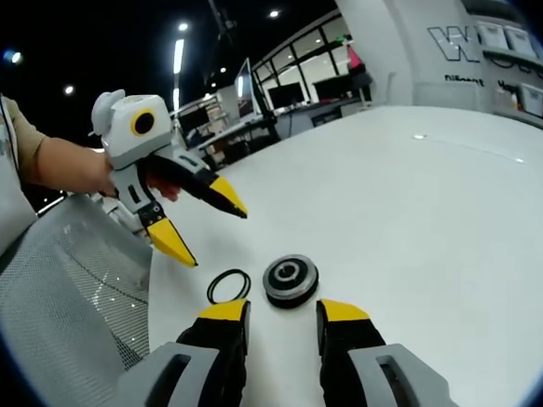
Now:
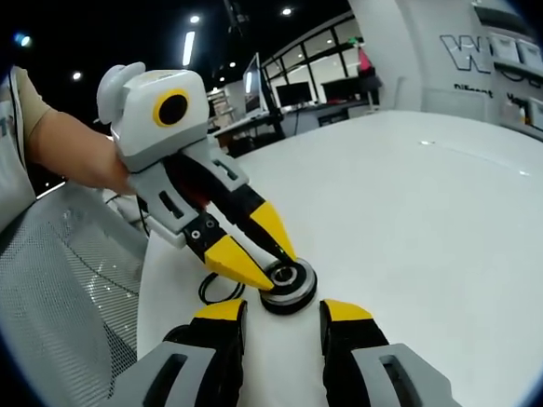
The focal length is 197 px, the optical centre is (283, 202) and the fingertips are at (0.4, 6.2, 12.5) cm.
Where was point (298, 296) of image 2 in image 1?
[301, 290]
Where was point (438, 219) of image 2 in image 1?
[434, 211]
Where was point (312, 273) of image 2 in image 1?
[313, 268]
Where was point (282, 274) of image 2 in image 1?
[285, 270]
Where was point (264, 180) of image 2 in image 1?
[261, 183]
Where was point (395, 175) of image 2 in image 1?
[391, 171]
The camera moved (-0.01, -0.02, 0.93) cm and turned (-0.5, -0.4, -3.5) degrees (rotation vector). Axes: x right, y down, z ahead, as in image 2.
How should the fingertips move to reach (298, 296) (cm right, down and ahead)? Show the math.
Match in image 1: (301, 290)
Lens distortion: small
Without the rotation = (301, 290) rotated by (0.5, 0.4, 3.5) degrees = (297, 289)
Disparity in y = 289 - 296 = -7 px, too small to triangulate
Depth by eye: about 11.9 cm
Right of the camera: about 1.0 cm
Down from the camera: about 6.2 cm
Offset = (right, down, depth) - fingertips = (1.0, 6.2, 11.9) - (0.4, 6.2, 12.5) = (0.6, 0.0, -0.6) cm
Is that point where the fingertips would close? yes
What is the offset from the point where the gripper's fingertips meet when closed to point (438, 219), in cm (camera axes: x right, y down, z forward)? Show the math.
Match in image 1: (434, 211)
Lens distortion: too large to triangulate
Depth by eye: about 15.7 cm
Right of the camera: about 16.0 cm
Down from the camera: about 1.7 cm
Offset = (right, down, depth) - fingertips = (16.0, 1.7, 15.7) - (0.4, 6.2, 12.5) = (15.6, -4.5, 3.2) cm
Is that point where the fingertips would close? no
